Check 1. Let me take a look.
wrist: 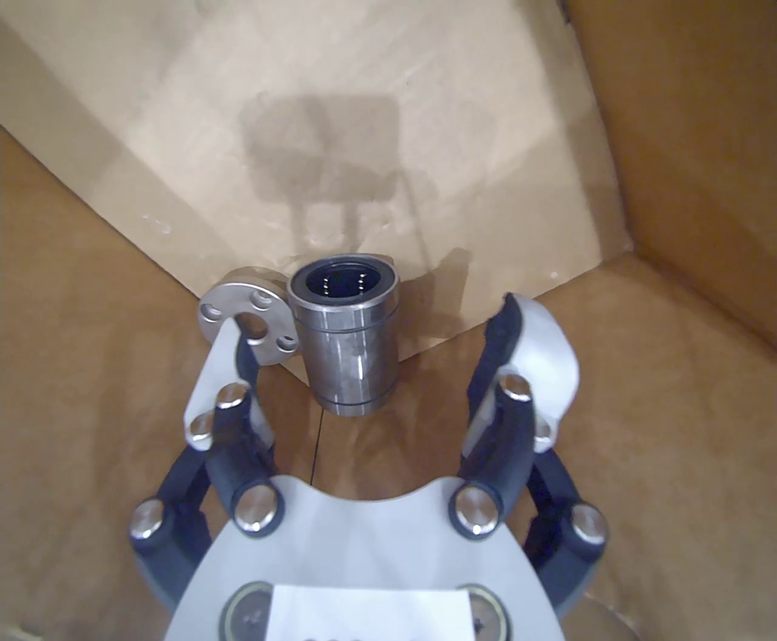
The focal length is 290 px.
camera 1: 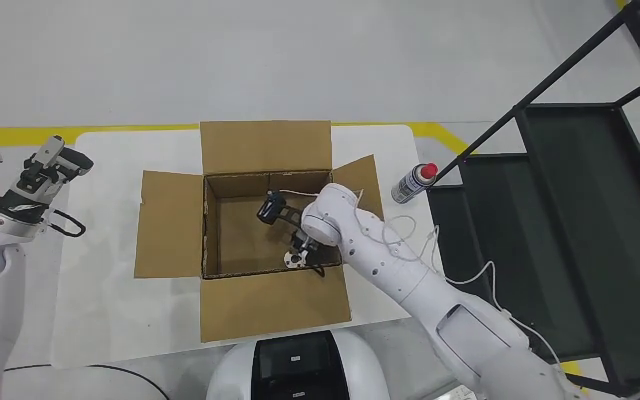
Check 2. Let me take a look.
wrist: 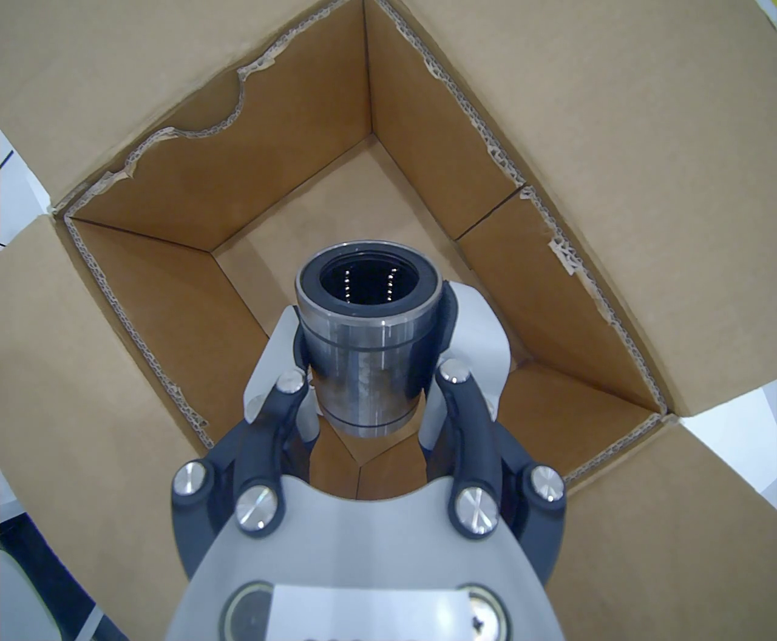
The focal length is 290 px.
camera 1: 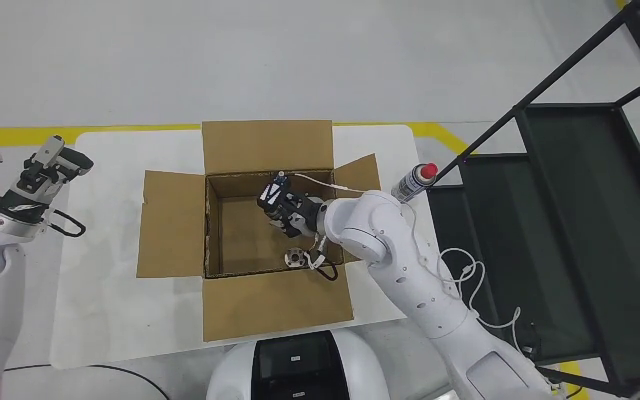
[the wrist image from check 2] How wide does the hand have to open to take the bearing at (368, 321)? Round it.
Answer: 0.04 meters
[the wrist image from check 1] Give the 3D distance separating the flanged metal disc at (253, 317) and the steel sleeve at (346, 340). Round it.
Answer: 0.06 meters
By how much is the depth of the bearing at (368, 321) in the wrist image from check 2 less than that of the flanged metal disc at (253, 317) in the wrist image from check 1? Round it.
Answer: 0.07 meters
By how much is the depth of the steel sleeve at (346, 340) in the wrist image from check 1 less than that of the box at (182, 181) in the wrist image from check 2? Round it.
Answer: 0.08 meters
